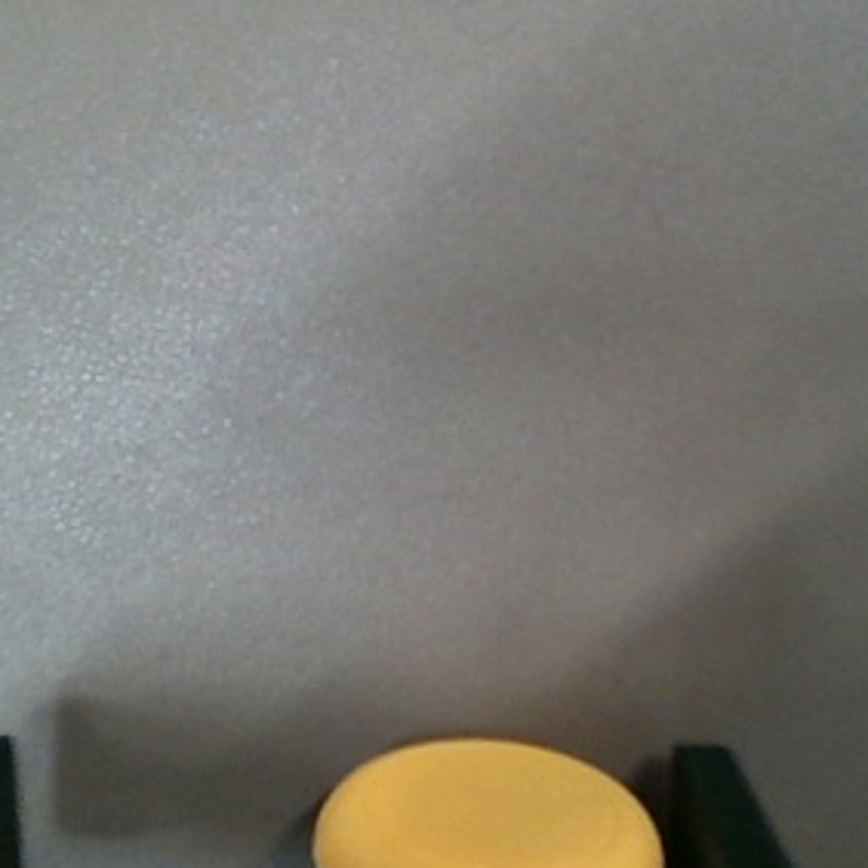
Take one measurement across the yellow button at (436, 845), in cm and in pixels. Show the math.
True size ≈ 3.7 cm
Endpoints: (315, 840), (659, 856)
Apparent size = √((659 − 315)² + (856 − 840)²) = 344 px
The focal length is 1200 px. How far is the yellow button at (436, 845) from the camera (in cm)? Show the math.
Distance = focal length × true size ÷ apparent size = 1200 × 3.7 ÷ 344 = 12.9 cm
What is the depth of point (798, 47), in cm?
14.6
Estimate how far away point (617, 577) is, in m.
0.149
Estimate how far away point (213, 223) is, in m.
0.153
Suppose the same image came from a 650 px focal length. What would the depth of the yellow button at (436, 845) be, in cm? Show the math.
Distance = focal length × true size ÷ apparent size = 650 × 3.7 ÷ 344 = 7.0 cm
